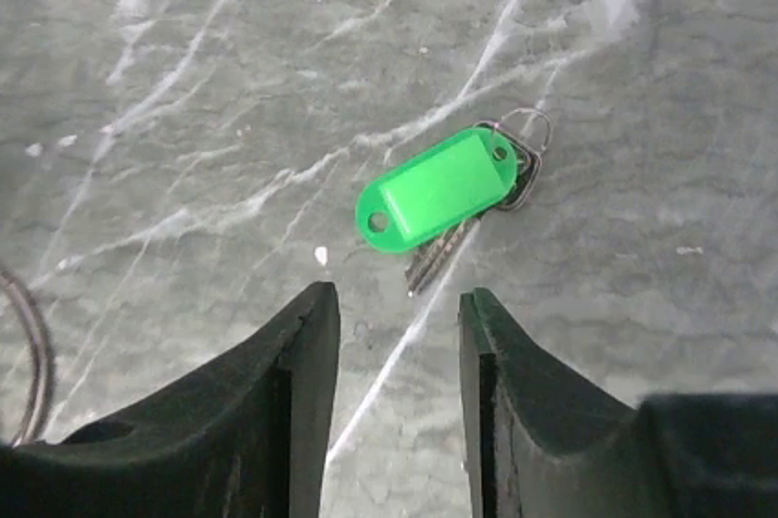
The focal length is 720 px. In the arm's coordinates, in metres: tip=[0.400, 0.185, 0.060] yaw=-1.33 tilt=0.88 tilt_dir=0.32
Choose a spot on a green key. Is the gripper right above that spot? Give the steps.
Green key: pixel (456, 180)
Going straight down, the gripper lands at: (436, 270)
Gap right in the picture ≈ 0.006 m
Gap up in the picture ≈ 0.025 m
Picture right, in the arm's axes = (cos(yaw), sin(yaw)) = (cos(-1.33), sin(-1.33)) = (0.238, -0.971)
Picture up, in the arm's axes = (-sin(yaw), cos(yaw)) = (0.971, 0.238)
Move = gap right · picture right + gap up · picture up = 0.006 · (0.238, -0.971) + 0.025 · (0.971, 0.238) = (0.026, 0.000) m
New position = tip + move = (0.400, 0.185) + (0.026, 0.000) = (0.426, 0.185) m
Distance to move = √(0.026² + 0.000²) = 0.026 m
Lined up (within 0.02 m)? 0.026 ≥ 0.02, so no
